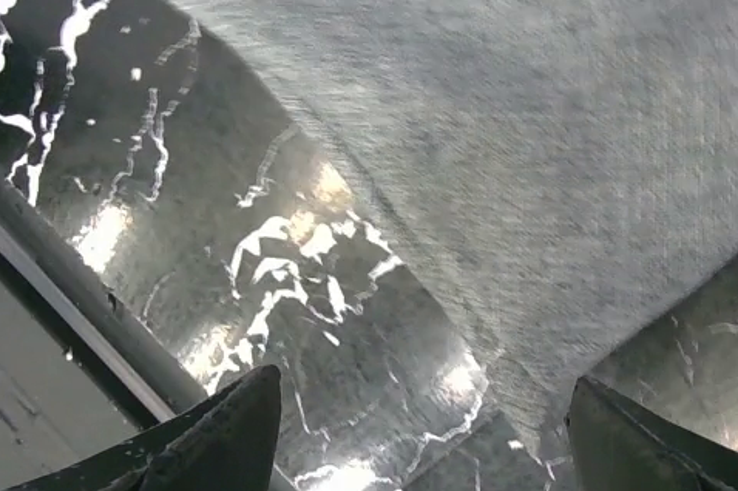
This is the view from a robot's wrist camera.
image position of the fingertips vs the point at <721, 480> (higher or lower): higher
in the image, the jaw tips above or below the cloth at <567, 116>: below
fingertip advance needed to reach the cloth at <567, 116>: 6.5 cm
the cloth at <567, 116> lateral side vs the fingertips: right
